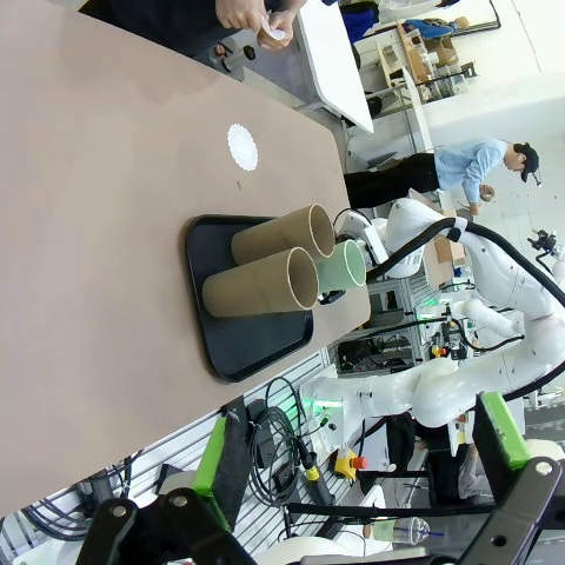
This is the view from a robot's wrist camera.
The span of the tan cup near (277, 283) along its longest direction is 6.8 inches.
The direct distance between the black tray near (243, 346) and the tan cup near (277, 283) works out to 7.2 inches.
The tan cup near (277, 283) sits 21.6 inches from the camera.
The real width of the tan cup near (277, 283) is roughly 2.8 inches.
